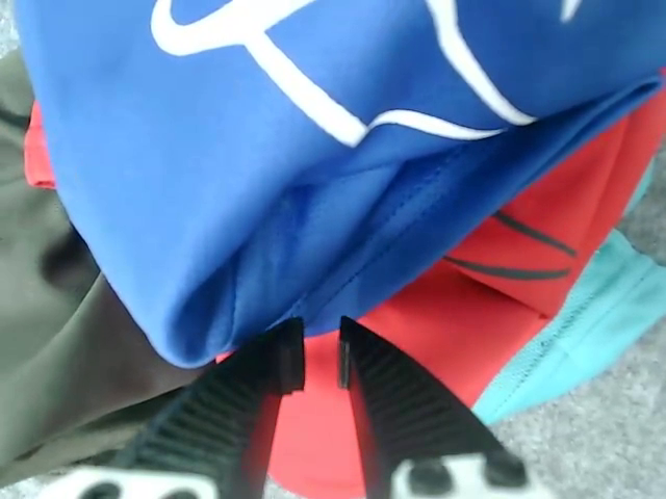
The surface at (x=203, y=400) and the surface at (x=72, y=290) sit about 8.7 centimetres from each other.
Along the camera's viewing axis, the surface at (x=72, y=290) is 15.4 centimetres out.
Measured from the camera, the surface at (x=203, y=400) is 9.3 centimetres away.
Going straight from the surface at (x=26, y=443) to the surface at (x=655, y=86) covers 16.5 centimetres.
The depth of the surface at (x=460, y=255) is 12.1 centimetres.
